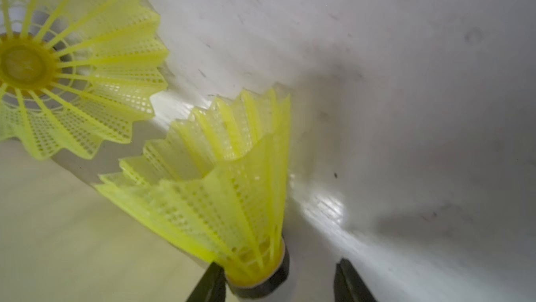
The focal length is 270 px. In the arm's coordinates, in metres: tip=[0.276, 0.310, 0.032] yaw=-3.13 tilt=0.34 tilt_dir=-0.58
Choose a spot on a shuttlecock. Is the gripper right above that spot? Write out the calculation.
Shuttlecock: pixel (37, 33)
Going straight down, the gripper lands at: (291, 232)
Error right in the image ≈ -0.101 m
Error up in the image ≈ 0.077 m
Image right, in the arm's axes = (cos(yaw), sin(yaw)) = (cos(-3.13), sin(-3.13)) = (-1.000, -0.012)
Image up, in the arm's axes = (-sin(yaw), cos(yaw)) = (0.012, -1.000)
Move = error right × image right + error up × image up = -0.101 × (-1.000, -0.012) + 0.077 × (0.012, -1.000) = (0.102, -0.076) m
Target = tip + move = (0.276, 0.310) + (0.102, -0.076) = (0.378, 0.234) m
Distance to move = √(0.102² + (-0.076)²) = 0.127 m
Lined up (within 0.02 m)? 0.127 ≥ 0.02, so no
